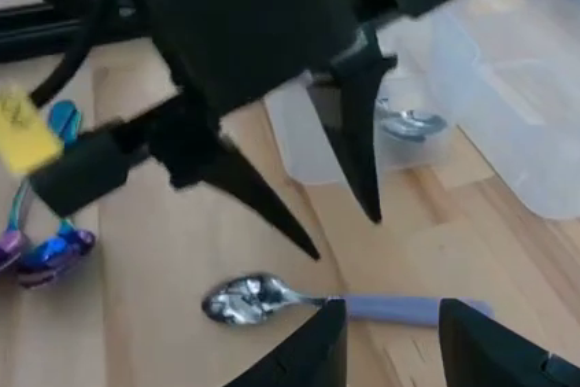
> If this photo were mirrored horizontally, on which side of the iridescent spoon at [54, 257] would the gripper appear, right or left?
left
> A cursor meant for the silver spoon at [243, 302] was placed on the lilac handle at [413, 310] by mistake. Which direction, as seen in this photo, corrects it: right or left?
left
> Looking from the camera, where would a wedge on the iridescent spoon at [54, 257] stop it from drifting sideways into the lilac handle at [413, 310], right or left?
right
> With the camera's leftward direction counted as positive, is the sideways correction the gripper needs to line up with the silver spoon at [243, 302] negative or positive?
positive
